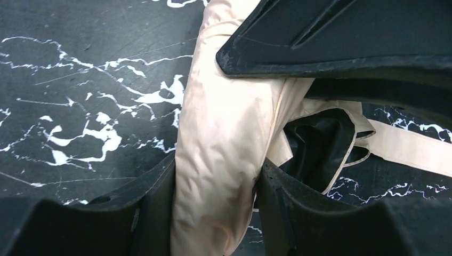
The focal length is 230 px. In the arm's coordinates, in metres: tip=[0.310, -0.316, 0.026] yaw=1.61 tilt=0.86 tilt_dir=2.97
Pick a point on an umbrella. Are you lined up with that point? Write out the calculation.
Umbrella: pixel (224, 117)
Spot straight below the gripper: (214, 154)
Error right in the picture ≈ -0.007 m, after correcting for the viewing angle (in raw pixels, the point is right of the landing spot)
Error up in the picture ≈ 0.025 m
Picture right, in the arm's axes = (cos(yaw), sin(yaw)) = (cos(1.61), sin(1.61)) = (-0.039, 0.999)
Picture up, in the arm's axes = (-sin(yaw), cos(yaw)) = (-0.999, -0.039)
Move = error right × picture right + error up × picture up = -0.007 × (-0.039, 0.999) + 0.025 × (-0.999, -0.039) = (-0.025, -0.008) m
New position = tip + move = (0.310, -0.316) + (-0.025, -0.008) = (0.285, -0.324) m
Distance to move = √((-0.025)² + (-0.008)²) = 0.026 m
Lined up (within 0.02 m)? 0.026 ≥ 0.02, so no
